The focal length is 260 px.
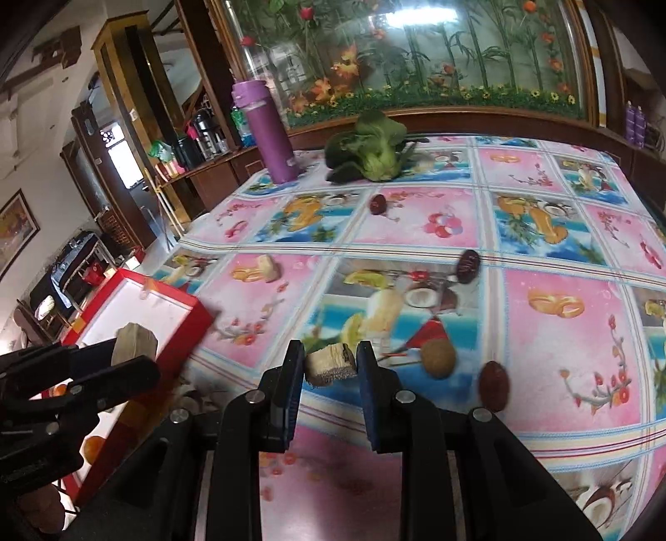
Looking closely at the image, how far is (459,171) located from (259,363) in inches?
13.95

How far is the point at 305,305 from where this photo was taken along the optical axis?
0.685 feet

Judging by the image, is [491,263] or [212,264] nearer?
[491,263]

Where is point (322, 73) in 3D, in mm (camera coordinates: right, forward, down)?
(-37, 951, -1022)

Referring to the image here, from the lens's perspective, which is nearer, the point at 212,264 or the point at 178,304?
the point at 178,304

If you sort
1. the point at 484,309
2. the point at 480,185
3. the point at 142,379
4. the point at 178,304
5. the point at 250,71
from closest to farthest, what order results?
1. the point at 142,379
2. the point at 484,309
3. the point at 178,304
4. the point at 480,185
5. the point at 250,71

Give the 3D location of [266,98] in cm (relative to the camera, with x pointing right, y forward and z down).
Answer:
(-11.4, 36.3, -32.7)

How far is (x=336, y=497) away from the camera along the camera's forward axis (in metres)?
0.10

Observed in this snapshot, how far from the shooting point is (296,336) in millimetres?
187

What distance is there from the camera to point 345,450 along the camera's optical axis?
117 millimetres

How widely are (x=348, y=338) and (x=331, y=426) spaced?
62mm

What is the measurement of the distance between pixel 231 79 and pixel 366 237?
1647 mm

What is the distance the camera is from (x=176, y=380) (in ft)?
0.60

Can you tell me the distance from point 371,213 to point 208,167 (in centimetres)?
144.4

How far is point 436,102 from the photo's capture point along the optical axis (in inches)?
34.88

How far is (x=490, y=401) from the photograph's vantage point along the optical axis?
104 mm

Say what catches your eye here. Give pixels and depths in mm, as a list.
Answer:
- brown round fruit (438, 357): 127 mm

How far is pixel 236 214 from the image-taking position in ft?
1.35
